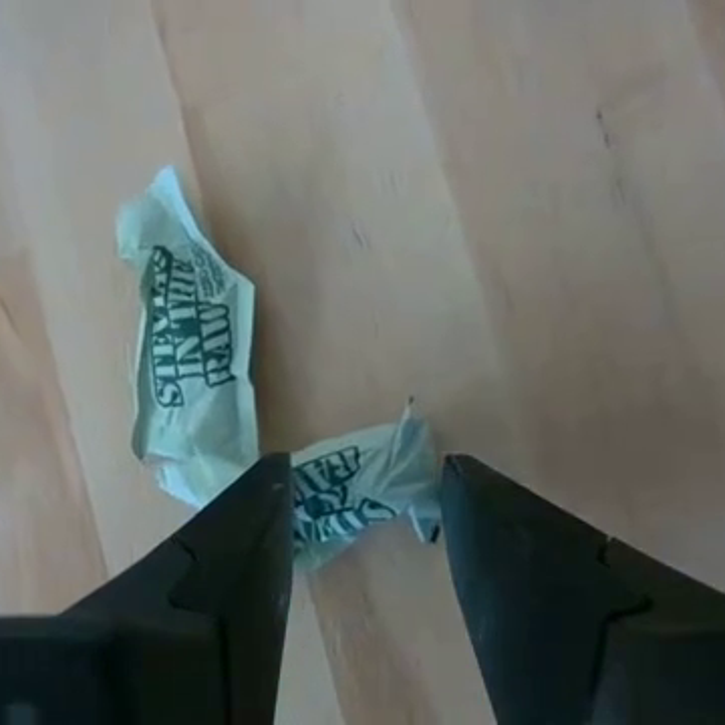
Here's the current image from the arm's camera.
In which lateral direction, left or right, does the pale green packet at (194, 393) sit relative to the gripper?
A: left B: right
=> A
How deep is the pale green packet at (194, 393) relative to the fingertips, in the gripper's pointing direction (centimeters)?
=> 1.8 centimeters.
